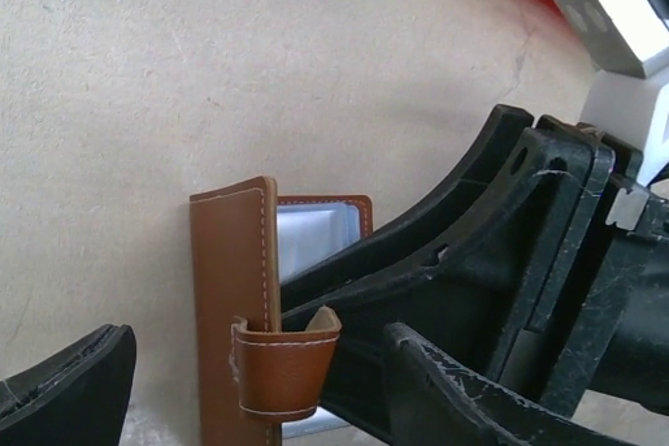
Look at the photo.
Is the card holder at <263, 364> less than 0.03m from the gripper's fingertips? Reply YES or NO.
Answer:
YES.
